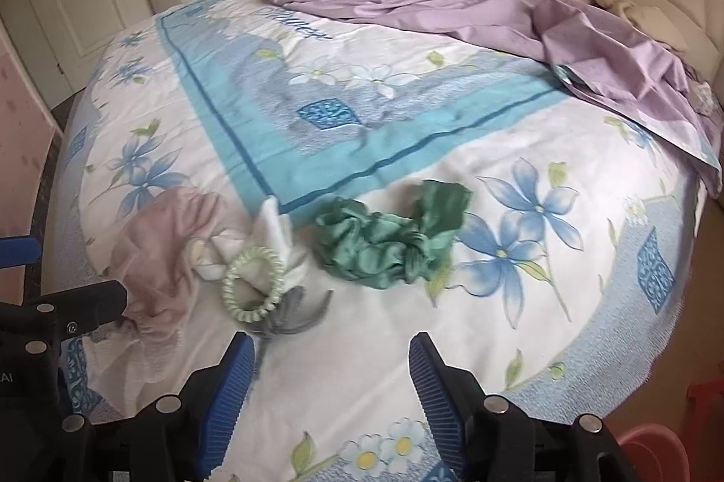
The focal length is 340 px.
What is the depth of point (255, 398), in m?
0.23
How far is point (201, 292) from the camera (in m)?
0.30
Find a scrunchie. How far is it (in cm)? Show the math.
Position in the image: (386, 240)
Opposite edges: (313, 247), (461, 227)
Apparent size = √((461 − 313)² + (247 − 227)²) = 149 px
Real size ≈ 12.7 cm
Distance from the camera = focal length × real size ÷ apparent size = 340 × 12.7 ÷ 149 = 29.0 cm
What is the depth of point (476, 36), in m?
0.56
